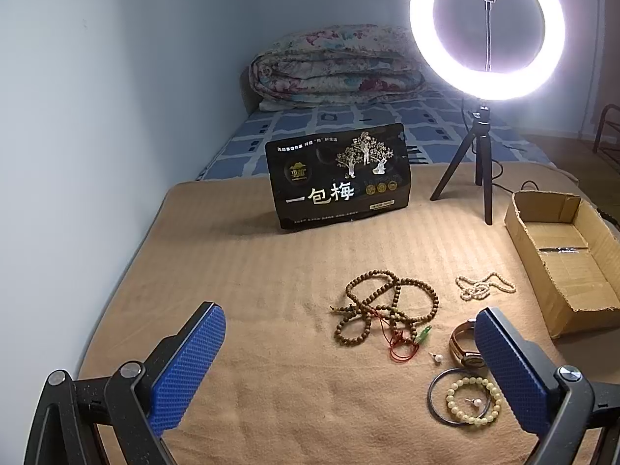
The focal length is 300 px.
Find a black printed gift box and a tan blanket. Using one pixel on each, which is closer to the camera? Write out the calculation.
Black printed gift box: pixel (339, 176), depth ≈ 49.1 cm
Tan blanket: pixel (295, 423), depth ≈ 25.4 cm
Compare the depths: 25.4 < 49.1
Closer to the camera: tan blanket
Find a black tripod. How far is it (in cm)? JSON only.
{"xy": [481, 120], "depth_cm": 45.6}
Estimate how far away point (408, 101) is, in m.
1.182
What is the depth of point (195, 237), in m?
0.499
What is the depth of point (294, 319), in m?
0.364
